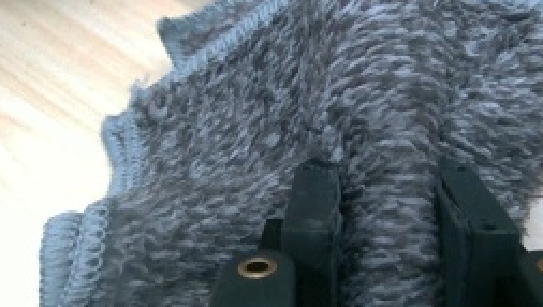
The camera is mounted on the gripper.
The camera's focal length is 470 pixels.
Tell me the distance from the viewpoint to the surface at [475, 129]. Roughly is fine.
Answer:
92 millimetres.
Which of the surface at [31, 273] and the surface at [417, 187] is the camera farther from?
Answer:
The surface at [31, 273].
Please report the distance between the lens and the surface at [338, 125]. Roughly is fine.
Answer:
93 millimetres.
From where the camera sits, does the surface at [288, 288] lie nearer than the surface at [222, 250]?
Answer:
Yes.
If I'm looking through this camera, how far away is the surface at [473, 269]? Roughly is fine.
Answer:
68 millimetres.
